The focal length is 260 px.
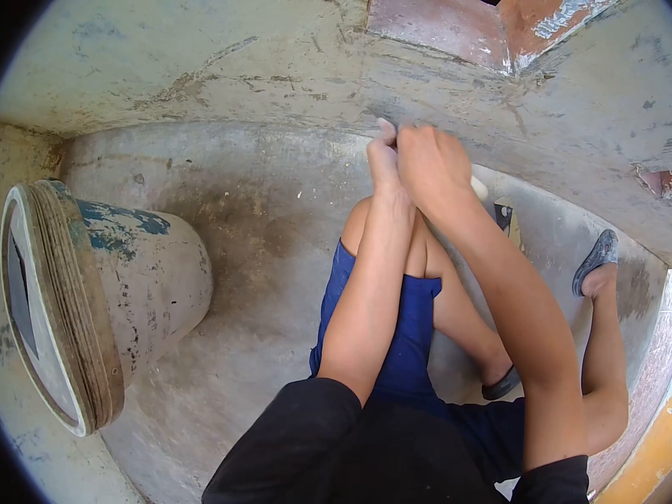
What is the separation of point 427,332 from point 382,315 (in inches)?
5.53

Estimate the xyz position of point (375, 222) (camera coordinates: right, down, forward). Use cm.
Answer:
(4.9, -3.8, 32.3)

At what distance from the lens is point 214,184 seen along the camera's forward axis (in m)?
0.48

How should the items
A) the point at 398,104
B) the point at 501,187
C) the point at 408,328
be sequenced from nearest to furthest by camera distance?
1. the point at 398,104
2. the point at 408,328
3. the point at 501,187

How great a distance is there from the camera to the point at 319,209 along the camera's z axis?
47.7 centimetres

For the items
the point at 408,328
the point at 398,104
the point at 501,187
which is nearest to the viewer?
the point at 398,104

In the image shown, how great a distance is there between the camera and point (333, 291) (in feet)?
1.28

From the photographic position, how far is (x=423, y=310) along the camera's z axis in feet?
1.25

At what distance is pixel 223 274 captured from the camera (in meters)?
0.49

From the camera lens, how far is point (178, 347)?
502 millimetres

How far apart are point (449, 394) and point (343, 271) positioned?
1.413 feet

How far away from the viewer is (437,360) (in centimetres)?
51.2

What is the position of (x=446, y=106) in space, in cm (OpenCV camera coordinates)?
(14.0, -19.1, 27.5)

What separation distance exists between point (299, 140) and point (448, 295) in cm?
39.8

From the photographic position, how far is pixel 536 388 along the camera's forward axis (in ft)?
0.64

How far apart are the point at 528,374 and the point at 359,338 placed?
220mm

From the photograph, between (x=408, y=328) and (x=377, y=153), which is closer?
(x=377, y=153)

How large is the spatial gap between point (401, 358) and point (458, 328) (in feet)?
0.45

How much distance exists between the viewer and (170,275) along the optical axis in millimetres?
320

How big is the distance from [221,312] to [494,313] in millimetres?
491

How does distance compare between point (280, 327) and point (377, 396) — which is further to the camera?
point (280, 327)

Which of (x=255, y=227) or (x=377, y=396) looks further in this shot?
(x=255, y=227)

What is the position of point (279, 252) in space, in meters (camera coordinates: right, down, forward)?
(-0.107, 0.001, 0.481)
